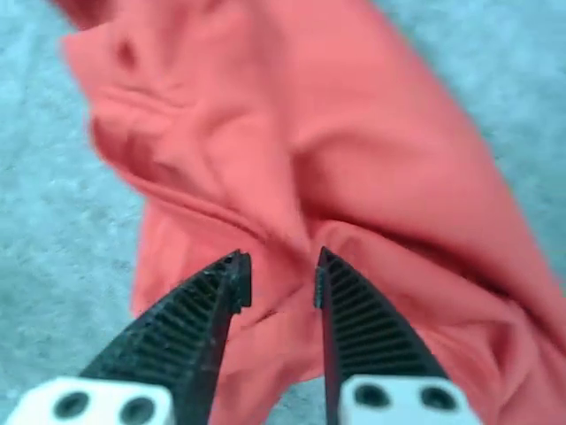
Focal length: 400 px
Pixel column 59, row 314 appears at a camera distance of 21 centimeters.
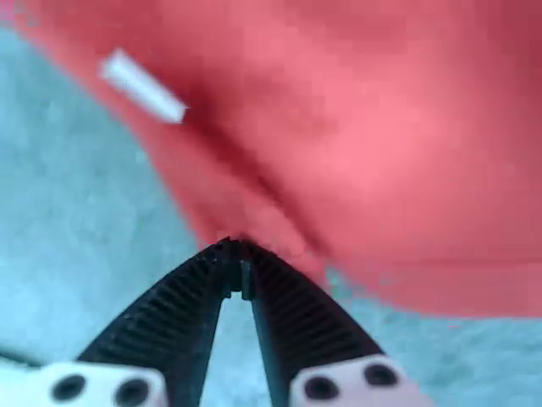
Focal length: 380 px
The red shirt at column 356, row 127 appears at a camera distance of 11 centimeters.
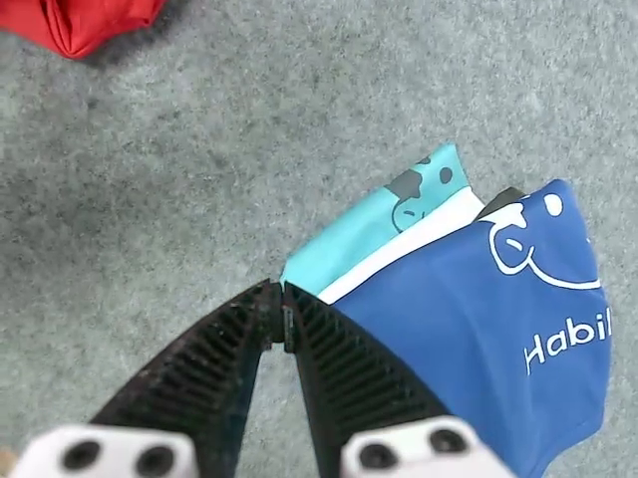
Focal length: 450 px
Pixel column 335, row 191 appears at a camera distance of 29 centimeters.
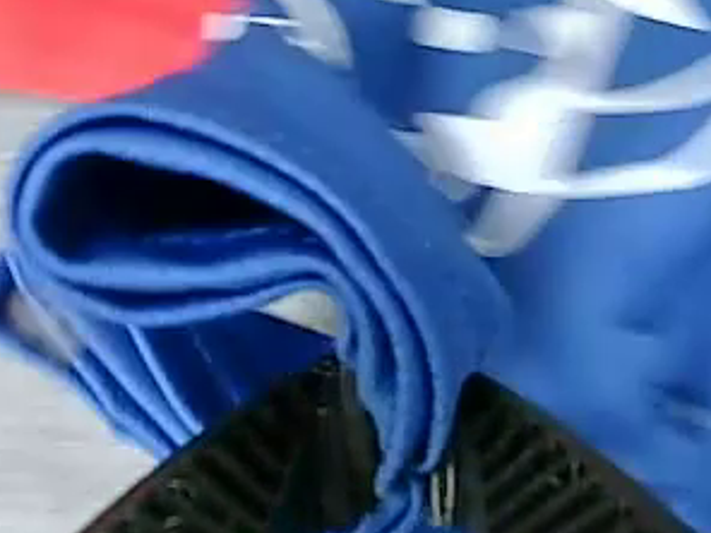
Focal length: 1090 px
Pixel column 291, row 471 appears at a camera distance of 11 centimeters.
